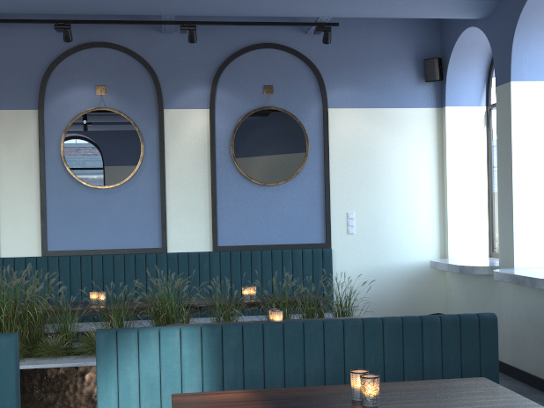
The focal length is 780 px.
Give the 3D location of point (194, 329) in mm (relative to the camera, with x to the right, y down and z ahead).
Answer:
(-411, 662, 4103)

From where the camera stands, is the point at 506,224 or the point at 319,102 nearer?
the point at 506,224

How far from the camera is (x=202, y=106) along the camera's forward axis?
8.38m

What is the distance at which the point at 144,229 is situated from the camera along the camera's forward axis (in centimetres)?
827

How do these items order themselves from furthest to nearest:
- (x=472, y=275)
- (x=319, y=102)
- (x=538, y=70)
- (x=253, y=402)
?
(x=319, y=102), (x=472, y=275), (x=538, y=70), (x=253, y=402)

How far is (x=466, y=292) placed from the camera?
321 inches

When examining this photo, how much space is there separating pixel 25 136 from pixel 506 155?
4.80 m

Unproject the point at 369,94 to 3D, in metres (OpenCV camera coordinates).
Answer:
(1.07, -1.21, 8.65)

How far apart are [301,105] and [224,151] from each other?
98 cm

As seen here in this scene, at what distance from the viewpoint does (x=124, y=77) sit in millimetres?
8266

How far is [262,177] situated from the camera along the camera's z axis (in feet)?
27.7

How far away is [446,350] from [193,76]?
16.3 ft

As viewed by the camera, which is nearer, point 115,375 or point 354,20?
point 115,375

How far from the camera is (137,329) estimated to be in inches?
161

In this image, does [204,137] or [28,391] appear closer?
[28,391]

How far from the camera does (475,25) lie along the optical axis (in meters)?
7.80

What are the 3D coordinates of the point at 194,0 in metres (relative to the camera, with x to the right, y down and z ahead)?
(-0.68, -1.79, 6.89)

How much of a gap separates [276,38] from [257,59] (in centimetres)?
32

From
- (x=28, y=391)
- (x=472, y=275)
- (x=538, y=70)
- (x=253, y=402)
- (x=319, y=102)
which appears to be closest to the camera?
(x=253, y=402)

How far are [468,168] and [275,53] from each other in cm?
248

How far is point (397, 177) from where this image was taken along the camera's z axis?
8.67 meters

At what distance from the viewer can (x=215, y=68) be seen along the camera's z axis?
8408 millimetres

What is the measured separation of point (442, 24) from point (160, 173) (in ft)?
11.5
